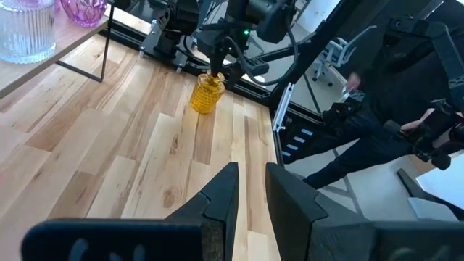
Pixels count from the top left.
Sliding the ribbed yellow vase at (210, 89) straight sideways in the image until it meets the ribbed pink vase at (84, 11), which direction would it travel: right or left?
Answer:
left
Which vertical line of a 3x3 composition grid lies closer to the ribbed pink vase at (84, 11): right or left?
Answer:
left
